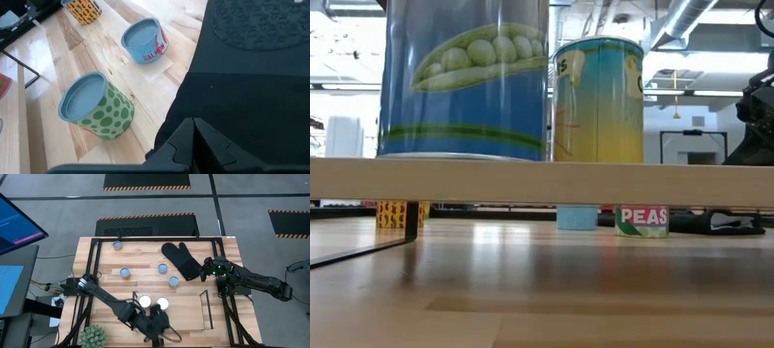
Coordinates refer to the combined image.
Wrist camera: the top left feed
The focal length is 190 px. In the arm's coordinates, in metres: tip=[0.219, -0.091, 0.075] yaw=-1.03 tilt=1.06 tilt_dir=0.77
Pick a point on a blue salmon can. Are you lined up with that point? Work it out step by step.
Blue salmon can: at (145, 39)
Where the gripper would land if lowered vertically: (219, 163)
Error right in the image: about -0.082 m
Error up in the image: about 0.187 m
Image right, in the arm's axes = (cos(yaw), sin(yaw)) = (cos(-1.03), sin(-1.03)) = (0.515, -0.857)
Image up, in the arm's axes = (-sin(yaw), cos(yaw)) = (0.857, 0.515)
Move = error right * image right + error up * image up = -0.082 * (0.515, -0.857) + 0.187 * (0.857, 0.515) = (0.118, 0.167) m
Target = tip + move = (0.219, -0.091) + (0.118, 0.167) = (0.337, 0.076) m
Distance to move = sqrt(0.118^2 + 0.167^2) = 0.204 m
Lined up (within 0.02 m)? 0.204 >= 0.02, so no
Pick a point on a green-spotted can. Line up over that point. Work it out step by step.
Green-spotted can: at (97, 106)
Where the gripper would land if lowered vertically: (219, 163)
Error right in the image: about -0.109 m
Error up in the image: about 0.057 m
Image right, in the arm's axes = (cos(yaw), sin(yaw)) = (cos(-1.03), sin(-1.03)) = (0.515, -0.857)
Image up, in the arm's axes = (-sin(yaw), cos(yaw)) = (0.857, 0.515)
Move = error right * image right + error up * image up = -0.109 * (0.515, -0.857) + 0.057 * (0.857, 0.515) = (-0.007, 0.123) m
Target = tip + move = (0.219, -0.091) + (-0.007, 0.123) = (0.212, 0.032) m
Distance to move = sqrt((-0.007)^2 + 0.123^2) = 0.123 m
Lined up before the move (within 0.02 m)? 0.123 >= 0.02, so no
